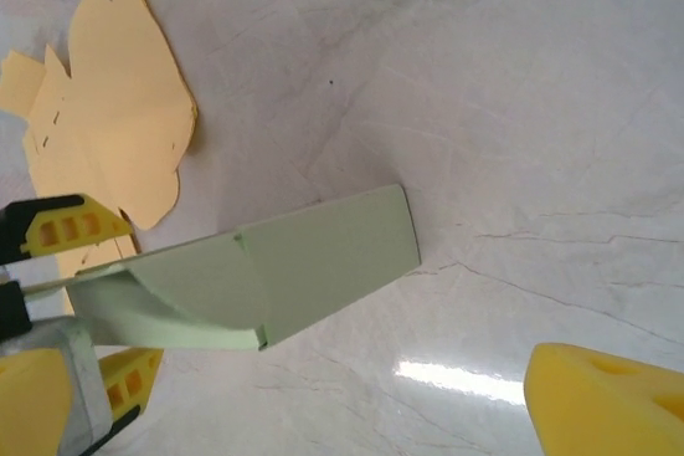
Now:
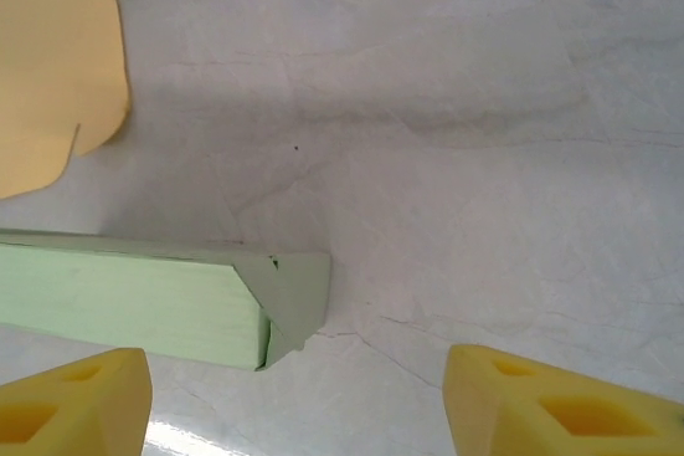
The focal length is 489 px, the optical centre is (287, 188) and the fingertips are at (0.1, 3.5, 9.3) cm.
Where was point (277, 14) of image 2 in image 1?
out of view
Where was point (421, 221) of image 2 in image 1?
[486, 105]
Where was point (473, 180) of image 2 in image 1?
[534, 23]
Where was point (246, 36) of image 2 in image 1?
out of view
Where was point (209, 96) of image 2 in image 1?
[245, 68]
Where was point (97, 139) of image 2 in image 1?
[182, 151]
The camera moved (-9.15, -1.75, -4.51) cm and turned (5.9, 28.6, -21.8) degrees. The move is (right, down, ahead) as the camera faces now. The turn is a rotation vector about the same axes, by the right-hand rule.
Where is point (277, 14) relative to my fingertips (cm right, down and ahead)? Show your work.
In image 1: out of view, so can't triangulate
Depth by eye ≈ 30.5 cm
Right of the camera = (x - centre x) × depth / focal length = (277 - 287) × 30.5 / 489 = -0.6 cm
Down from the camera = (y - centre y) × depth / focal length = (14 - 188) × 30.5 / 489 = -10.9 cm
From the fingertips = (right, down, depth) - fingertips = (-0.6, -10.9, 30.5) - (0.1, 3.5, 9.3) = (-0.7, -14.4, 21.2) cm
If I closed now, would that point be between the fingertips? no
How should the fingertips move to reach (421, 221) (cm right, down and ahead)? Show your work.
In image 1: (486, 105)
Lens distortion: small
Corrected for the turn = (486, 105) rotated by (-5.9, -28.6, 21.8) degrees = (242, 189)
Disparity in x = 242 - 421 = -179 px
Pixels from centre = 242 - 287 = -45 px
Depth = (focal length × move right - pixels from centre × move ahead) / disparity = (489 × (-9.15) - (-45) × (-4.51)) / (-179) = (-4474.35 - 202.95) / (-179) = -4677.3 / (-179) = 26.1 cm
Right of the camera = (x - centre x) × depth / focal length = (421 - 287) × 26.1 / 489 = 7.2 cm
Down from the camera = (y - centre y) × depth / focal length = (221 - 188) × 26.1 / 489 = 1.8 cm
From the fingertips = (right, down, depth) - fingertips = (7.2, 1.8, 26.1) - (0.1, 3.5, 9.3) = (7.1, -1.7, 16.8) cm
If I closed now, would that point be between the fingertips? no
